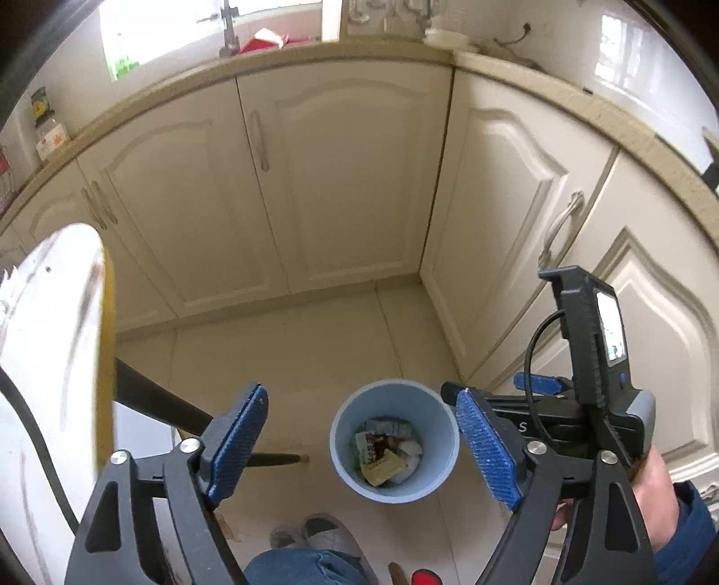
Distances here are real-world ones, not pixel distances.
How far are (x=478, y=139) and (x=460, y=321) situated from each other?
0.500 metres

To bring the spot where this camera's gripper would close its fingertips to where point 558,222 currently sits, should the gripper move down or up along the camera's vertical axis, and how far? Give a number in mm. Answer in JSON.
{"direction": "up", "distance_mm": 186}

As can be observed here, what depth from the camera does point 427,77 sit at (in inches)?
17.36

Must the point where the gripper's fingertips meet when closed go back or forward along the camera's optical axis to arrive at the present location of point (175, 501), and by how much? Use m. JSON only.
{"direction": "back", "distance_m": 0.078}

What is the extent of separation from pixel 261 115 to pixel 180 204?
0.955 ft

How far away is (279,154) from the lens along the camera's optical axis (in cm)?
54.7

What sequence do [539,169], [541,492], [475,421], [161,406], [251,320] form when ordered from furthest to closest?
[251,320], [539,169], [161,406], [475,421], [541,492]

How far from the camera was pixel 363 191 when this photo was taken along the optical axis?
0.673 metres

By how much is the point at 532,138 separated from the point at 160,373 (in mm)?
1239

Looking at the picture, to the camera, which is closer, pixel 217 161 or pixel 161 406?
pixel 161 406

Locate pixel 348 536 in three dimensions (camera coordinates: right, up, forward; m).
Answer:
(-0.025, -0.559, 0.602)

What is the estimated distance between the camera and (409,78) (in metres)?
0.443

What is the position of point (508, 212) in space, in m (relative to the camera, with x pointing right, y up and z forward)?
(0.299, 0.208, 0.503)

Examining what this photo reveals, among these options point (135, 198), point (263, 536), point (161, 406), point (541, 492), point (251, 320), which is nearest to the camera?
point (541, 492)

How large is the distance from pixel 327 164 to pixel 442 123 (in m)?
0.281

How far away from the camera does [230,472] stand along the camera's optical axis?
75 millimetres

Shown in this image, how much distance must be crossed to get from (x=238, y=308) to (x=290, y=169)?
550mm

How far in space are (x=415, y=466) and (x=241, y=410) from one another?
0.688 metres

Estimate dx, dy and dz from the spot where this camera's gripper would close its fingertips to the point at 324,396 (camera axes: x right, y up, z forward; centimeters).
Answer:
(-10.0, -20.1, 72.5)

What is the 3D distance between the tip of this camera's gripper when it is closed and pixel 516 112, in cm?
54.3

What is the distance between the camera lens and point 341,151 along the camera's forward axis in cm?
57.4

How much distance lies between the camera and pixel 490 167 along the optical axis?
50.5 cm

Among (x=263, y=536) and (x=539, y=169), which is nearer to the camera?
(x=539, y=169)

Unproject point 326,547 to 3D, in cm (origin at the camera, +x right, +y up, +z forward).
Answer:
(-7.8, -56.5, 55.9)

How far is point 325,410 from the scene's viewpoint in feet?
2.732

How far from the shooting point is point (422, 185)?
68.4 centimetres

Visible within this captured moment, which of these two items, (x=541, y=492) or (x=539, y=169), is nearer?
(x=541, y=492)
